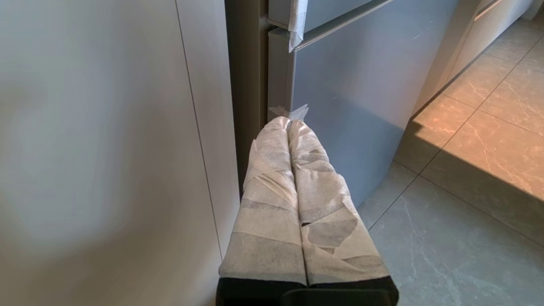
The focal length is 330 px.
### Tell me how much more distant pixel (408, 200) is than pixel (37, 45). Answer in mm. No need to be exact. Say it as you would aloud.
nine hundred sixty-three millimetres

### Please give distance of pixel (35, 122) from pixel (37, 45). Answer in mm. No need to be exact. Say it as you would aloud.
seventy-three millimetres

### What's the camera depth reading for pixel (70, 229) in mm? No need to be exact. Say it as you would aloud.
three hundred eighty-five millimetres

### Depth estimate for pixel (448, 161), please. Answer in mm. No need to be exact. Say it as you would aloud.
one thousand three hundred sixty-two millimetres

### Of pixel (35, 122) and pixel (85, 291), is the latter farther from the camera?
yes

